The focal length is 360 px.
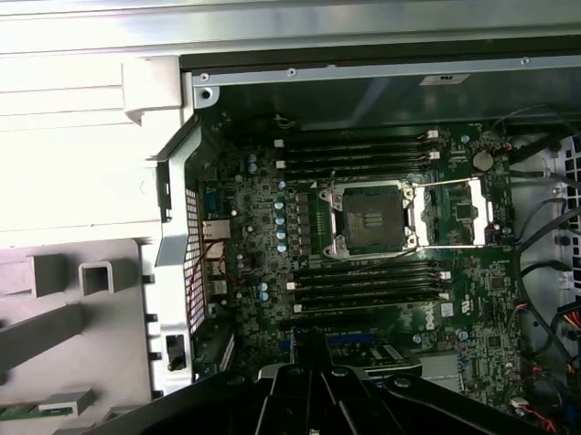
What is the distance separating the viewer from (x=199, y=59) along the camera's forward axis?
0.675 feet

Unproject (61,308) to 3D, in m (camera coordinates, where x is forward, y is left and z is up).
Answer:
(0.339, 0.218, -0.087)

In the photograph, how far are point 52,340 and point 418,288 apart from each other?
1.115ft

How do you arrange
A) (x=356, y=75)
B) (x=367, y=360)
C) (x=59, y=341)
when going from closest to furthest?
(x=356, y=75) < (x=367, y=360) < (x=59, y=341)

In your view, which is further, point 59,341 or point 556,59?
point 59,341

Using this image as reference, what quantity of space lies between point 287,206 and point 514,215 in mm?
227

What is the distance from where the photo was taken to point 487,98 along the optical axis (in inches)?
11.35

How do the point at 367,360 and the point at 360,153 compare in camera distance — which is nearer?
the point at 367,360

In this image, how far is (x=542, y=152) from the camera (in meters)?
0.382

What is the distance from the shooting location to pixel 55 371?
35.9 cm

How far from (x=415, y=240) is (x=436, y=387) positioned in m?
0.267

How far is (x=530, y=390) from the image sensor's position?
1.167 feet

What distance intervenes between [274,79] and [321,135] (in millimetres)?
154

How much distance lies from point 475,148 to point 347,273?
18.1 centimetres

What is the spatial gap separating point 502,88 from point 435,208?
5.21 inches

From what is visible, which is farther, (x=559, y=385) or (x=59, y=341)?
(x=559, y=385)

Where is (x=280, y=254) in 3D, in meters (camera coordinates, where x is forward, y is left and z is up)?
(0.353, 0.010, -0.036)

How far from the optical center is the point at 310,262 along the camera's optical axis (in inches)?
13.96

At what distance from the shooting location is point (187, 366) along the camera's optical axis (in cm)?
20.1

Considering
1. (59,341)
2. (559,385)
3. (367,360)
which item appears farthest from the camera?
(559,385)

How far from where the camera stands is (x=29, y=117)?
0.369 m

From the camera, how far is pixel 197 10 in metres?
0.208

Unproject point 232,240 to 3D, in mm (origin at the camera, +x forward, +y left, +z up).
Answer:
(353, 56, -23)
